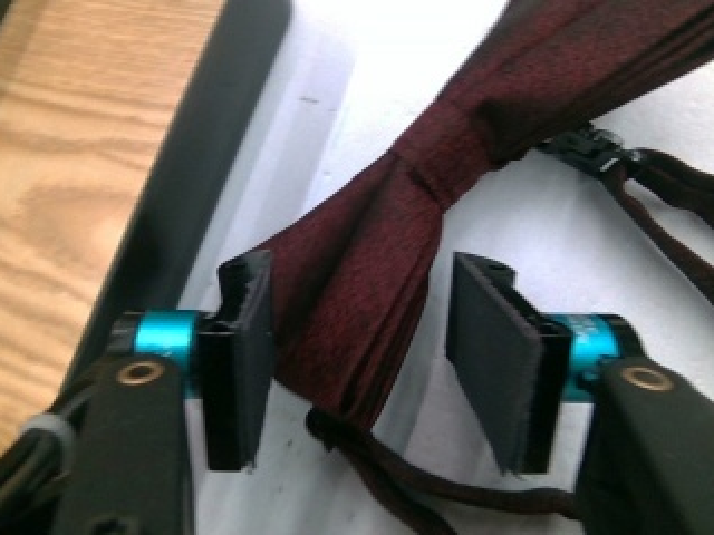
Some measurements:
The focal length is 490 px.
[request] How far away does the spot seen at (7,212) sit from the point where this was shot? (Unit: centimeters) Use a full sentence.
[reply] The camera is separated from the spot seen at (7,212) by 13.4 cm.
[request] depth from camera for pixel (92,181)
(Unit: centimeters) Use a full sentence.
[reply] The camera is separated from pixel (92,181) by 13.3 cm.
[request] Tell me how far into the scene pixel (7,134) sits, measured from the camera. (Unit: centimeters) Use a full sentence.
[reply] In this image, the depth of pixel (7,134) is roughly 14.0 cm.
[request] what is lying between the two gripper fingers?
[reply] one end of a bow tie is between the gripper fingers.
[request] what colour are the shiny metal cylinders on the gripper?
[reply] they're a bright teal blue.
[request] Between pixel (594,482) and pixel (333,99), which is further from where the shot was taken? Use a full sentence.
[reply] Depth comparison of pixel (333,99) and pixel (594,482): the farther is pixel (333,99).
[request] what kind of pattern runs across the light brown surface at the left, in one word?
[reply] woodgrain
